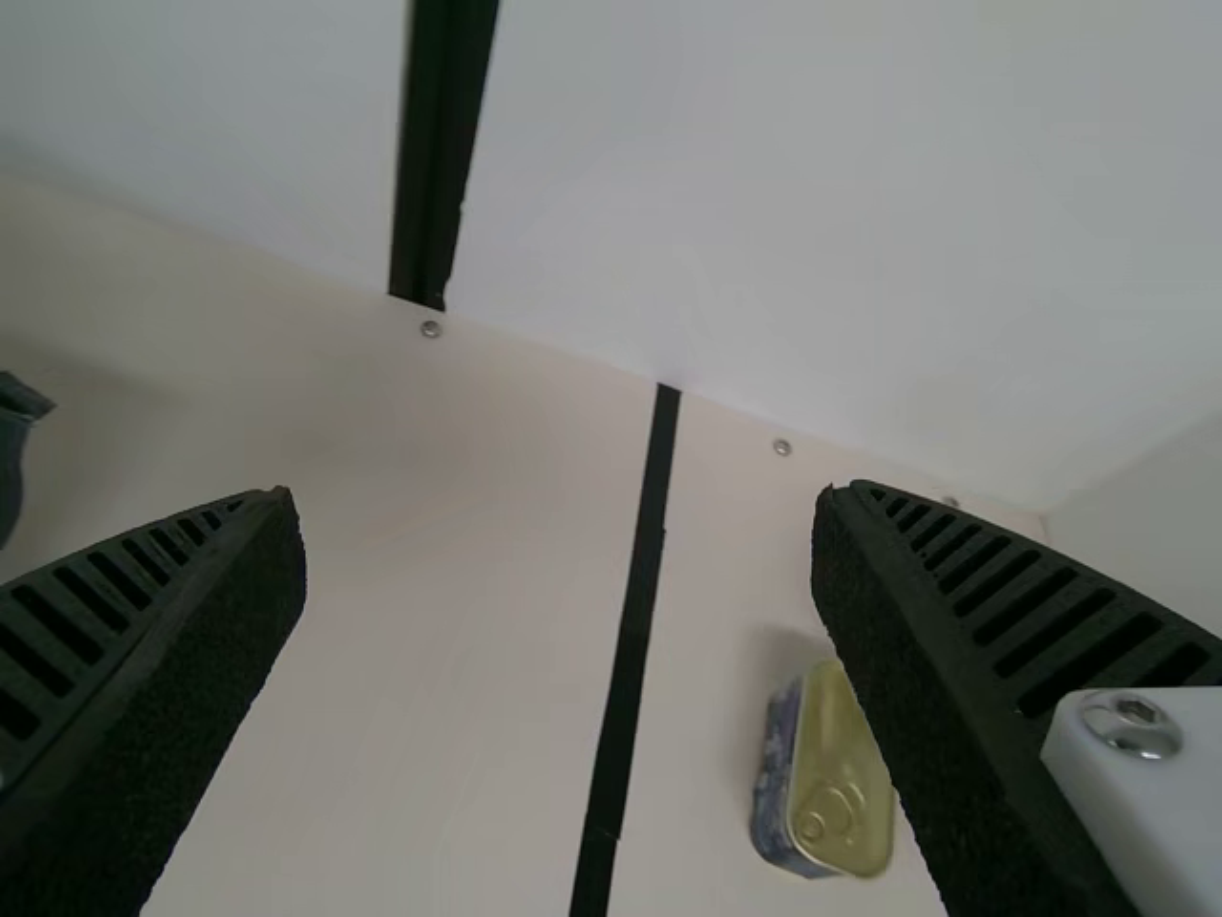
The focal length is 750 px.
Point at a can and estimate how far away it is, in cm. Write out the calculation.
Position in the image: (825, 797)
Opposite edges: (819, 876), (831, 661)
Apparent size = √((831 - 819)² + (876 - 661)²) = 215 px
Physical size ≈ 10.2 cm
Distance = focal length · physical size / apparent size = 750 · 10.2 / 215 = 35.6 cm
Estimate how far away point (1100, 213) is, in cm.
38.0
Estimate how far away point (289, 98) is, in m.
0.402
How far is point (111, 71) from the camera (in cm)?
40.4
